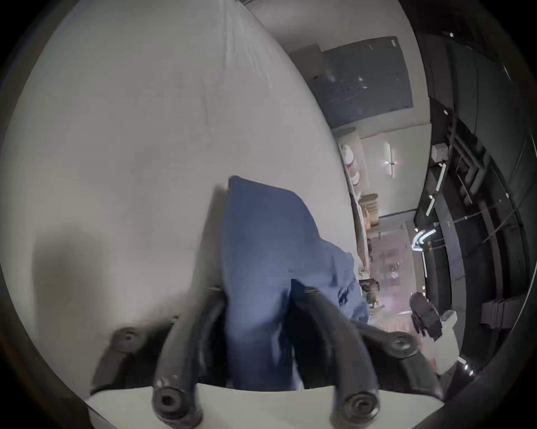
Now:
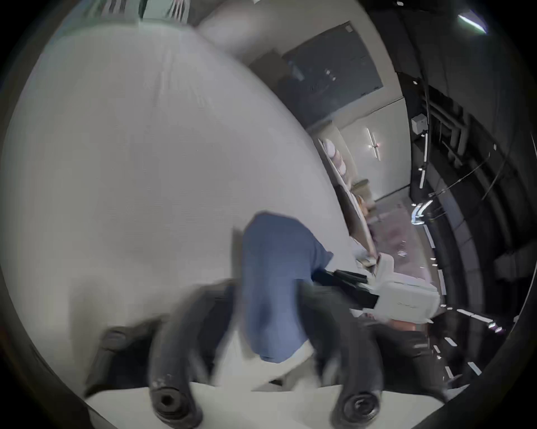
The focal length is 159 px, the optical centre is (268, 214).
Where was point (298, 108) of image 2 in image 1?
[324, 109]
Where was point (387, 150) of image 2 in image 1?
[402, 170]
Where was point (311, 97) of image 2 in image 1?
[340, 101]
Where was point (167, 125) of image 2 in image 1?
[214, 84]
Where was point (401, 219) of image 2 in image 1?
[400, 242]
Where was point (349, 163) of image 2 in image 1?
[363, 174]
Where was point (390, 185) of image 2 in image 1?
[397, 205]
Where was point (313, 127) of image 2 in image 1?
[336, 130]
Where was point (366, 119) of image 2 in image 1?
[389, 135]
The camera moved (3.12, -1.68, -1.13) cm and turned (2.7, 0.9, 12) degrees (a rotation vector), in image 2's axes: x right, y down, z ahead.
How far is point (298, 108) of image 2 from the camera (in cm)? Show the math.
Match in image 1: (324, 109)
Lens distortion: too large to triangulate
Estimated depth: about 251.0 cm
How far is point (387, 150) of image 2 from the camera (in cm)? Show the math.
Match in image 1: (402, 170)
Lens distortion: too large to triangulate
Estimated depth: about 317.8 cm
